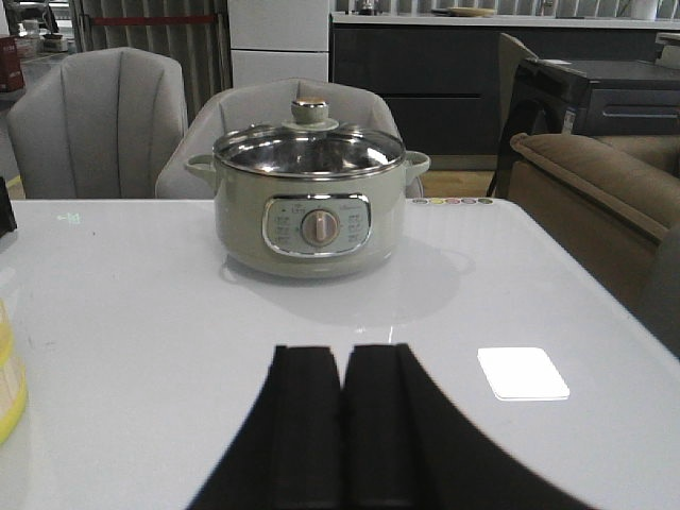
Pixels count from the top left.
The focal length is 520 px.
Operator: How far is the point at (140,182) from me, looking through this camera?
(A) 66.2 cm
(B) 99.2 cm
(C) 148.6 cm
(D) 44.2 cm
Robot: (C)
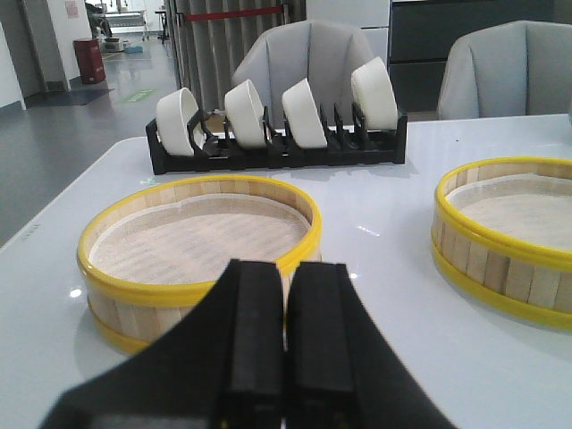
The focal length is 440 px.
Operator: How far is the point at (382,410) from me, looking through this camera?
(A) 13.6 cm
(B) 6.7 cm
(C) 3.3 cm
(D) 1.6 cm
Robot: (B)
